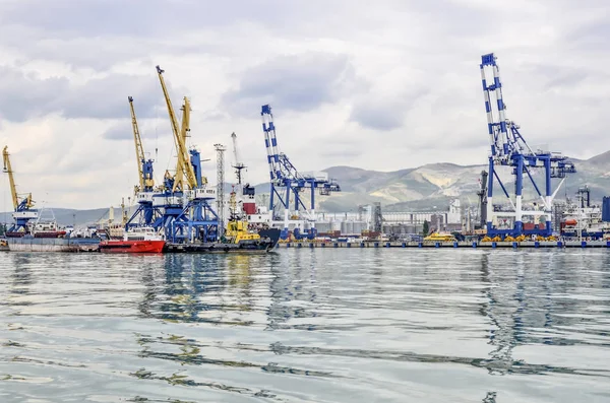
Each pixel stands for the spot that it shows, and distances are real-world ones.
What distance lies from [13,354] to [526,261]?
67212 mm

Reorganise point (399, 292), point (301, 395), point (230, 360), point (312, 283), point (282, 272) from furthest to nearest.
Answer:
point (282, 272)
point (312, 283)
point (399, 292)
point (230, 360)
point (301, 395)

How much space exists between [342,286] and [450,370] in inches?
1031

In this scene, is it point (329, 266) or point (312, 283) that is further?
point (329, 266)

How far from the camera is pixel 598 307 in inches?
1230

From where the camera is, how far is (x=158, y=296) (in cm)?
3797

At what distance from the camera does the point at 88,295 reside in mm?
38750

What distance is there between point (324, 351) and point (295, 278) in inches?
1269

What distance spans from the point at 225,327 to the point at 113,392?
974 cm

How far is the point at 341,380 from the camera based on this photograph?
55.0ft

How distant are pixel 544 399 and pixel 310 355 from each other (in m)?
6.73

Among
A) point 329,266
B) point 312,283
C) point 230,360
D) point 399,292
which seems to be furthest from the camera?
point 329,266

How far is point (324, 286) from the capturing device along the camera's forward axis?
44094 mm

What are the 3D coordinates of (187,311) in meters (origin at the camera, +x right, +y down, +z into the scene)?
(-4.92, 4.60, 30.78)

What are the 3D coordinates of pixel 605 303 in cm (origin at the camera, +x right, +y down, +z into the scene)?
(1349, 456, 3297)

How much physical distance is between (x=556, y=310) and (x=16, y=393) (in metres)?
21.9

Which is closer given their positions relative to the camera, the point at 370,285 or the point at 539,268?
the point at 370,285

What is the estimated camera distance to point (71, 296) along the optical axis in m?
38.1

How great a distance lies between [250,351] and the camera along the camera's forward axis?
20516 millimetres

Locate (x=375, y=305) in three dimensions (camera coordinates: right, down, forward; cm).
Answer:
(312, 458, 3241)

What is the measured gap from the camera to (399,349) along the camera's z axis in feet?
67.4

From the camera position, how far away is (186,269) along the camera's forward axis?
6588 cm

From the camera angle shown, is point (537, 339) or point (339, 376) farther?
point (537, 339)
